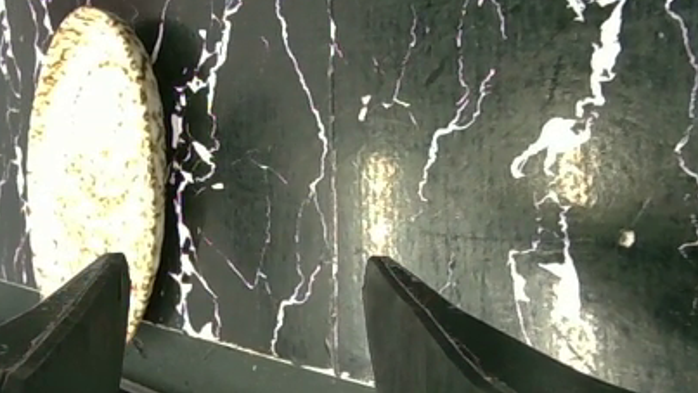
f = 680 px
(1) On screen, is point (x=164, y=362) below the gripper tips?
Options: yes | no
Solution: yes
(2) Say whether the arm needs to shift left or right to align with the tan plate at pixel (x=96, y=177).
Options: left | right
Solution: left
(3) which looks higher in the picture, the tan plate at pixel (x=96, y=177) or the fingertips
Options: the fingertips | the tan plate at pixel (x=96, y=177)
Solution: the tan plate at pixel (x=96, y=177)
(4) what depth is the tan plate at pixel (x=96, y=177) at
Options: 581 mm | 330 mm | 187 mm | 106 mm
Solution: 330 mm
